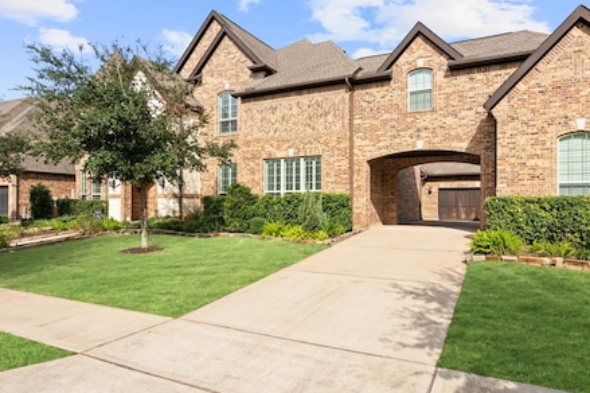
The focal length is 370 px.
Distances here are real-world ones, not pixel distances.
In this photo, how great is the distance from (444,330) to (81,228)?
16.6 metres

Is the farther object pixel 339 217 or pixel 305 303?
pixel 339 217

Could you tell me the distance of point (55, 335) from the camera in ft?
17.2

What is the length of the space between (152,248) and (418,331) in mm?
10003

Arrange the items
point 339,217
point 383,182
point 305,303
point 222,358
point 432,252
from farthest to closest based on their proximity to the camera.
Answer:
point 383,182
point 339,217
point 432,252
point 305,303
point 222,358

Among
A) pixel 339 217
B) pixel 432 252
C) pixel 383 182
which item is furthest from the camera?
pixel 383 182

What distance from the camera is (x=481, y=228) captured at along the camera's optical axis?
1416 centimetres

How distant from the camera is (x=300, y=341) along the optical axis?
4853 mm

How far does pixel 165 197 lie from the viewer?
67.8 ft

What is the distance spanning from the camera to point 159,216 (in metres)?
21.0

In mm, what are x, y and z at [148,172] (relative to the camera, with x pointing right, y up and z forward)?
(-4686, 755, 12241)

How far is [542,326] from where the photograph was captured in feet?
16.3

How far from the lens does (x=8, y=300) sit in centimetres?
719

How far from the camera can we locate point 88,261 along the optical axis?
1079 centimetres

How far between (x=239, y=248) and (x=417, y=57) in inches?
419

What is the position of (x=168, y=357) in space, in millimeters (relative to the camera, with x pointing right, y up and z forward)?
(-1489, -1915, 4463)

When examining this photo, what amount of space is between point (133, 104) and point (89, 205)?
1501 centimetres

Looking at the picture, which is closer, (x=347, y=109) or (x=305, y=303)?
(x=305, y=303)

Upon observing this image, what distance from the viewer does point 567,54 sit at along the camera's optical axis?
1115 centimetres

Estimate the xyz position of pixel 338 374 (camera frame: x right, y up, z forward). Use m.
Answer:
(0.47, -1.92, 3.90)

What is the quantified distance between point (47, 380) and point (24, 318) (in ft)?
8.93

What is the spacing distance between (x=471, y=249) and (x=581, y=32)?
7.72m

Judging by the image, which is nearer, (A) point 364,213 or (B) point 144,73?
(B) point 144,73
